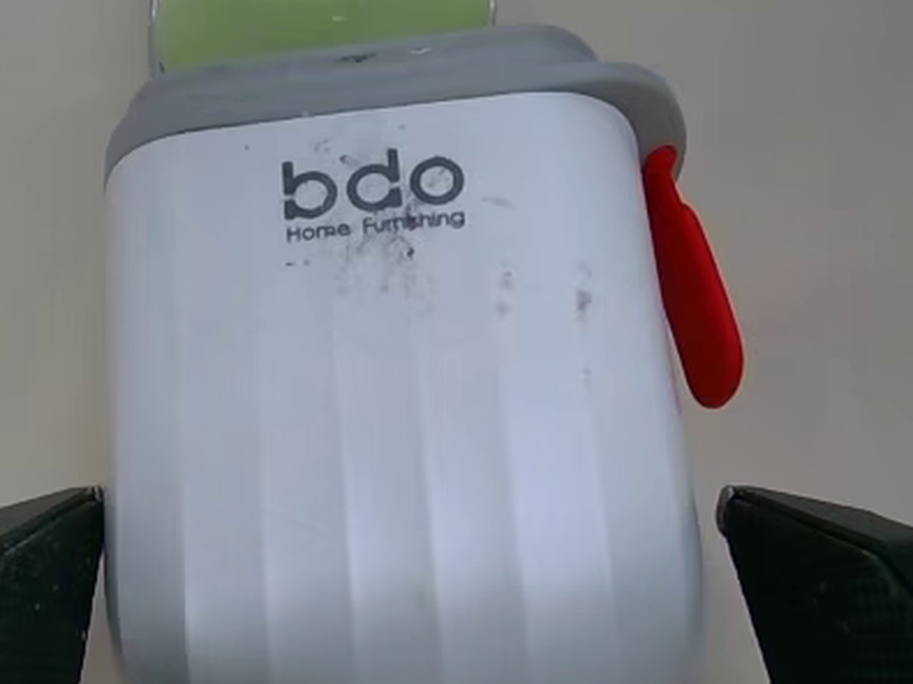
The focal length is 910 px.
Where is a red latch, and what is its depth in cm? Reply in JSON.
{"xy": [694, 294], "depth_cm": 10.7}
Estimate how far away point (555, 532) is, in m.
0.08
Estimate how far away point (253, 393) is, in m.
0.09
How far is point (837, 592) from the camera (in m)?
0.08
